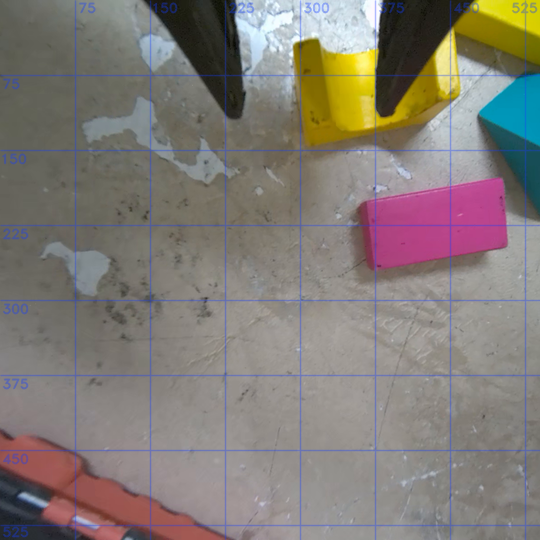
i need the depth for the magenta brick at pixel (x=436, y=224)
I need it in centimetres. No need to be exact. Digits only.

13

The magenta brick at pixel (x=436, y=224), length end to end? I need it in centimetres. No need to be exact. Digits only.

6

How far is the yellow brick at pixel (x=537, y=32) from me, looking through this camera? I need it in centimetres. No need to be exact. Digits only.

12

